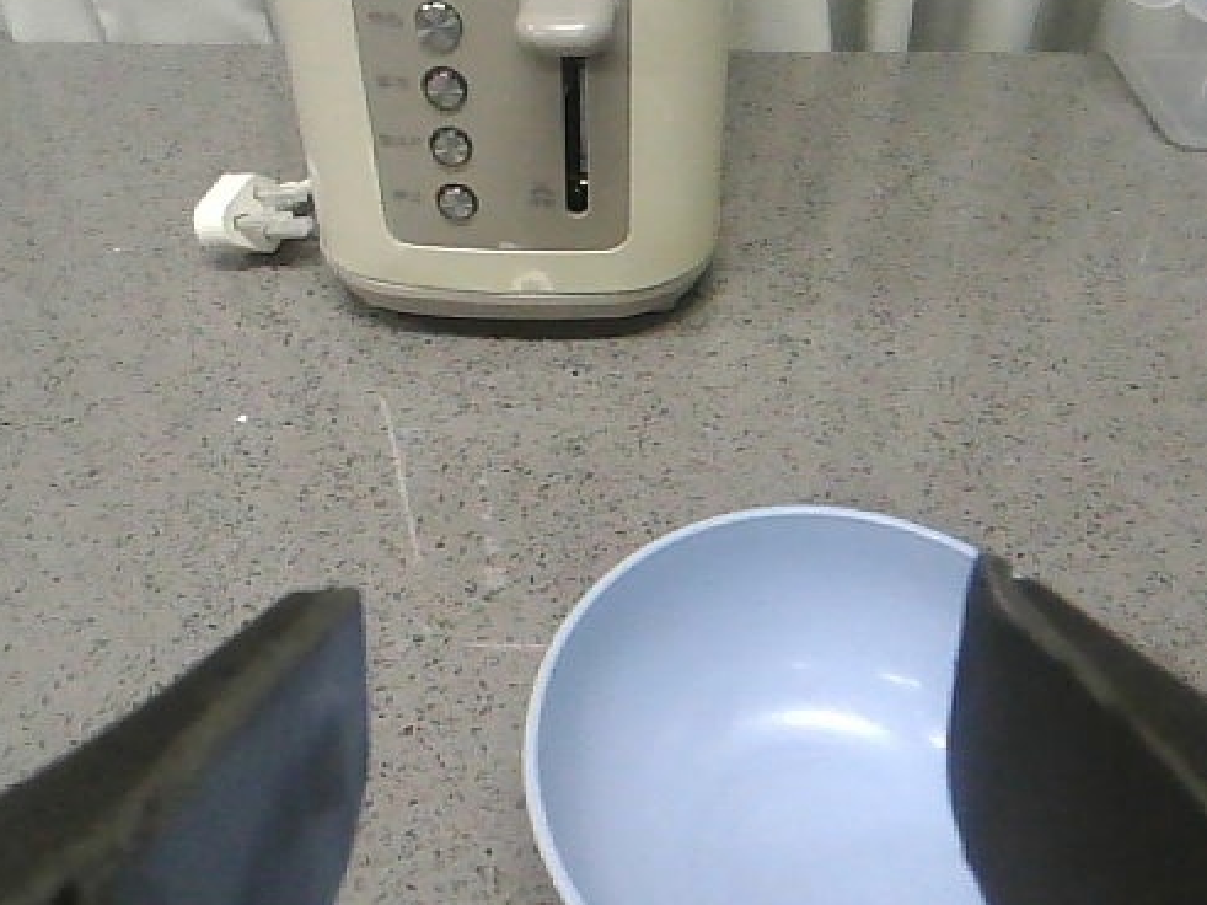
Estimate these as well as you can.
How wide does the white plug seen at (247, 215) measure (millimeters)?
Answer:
35 mm
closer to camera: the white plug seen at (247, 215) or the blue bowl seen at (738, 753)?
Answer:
the blue bowl
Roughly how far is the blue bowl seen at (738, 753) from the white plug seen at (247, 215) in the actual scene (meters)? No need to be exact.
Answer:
0.29 m
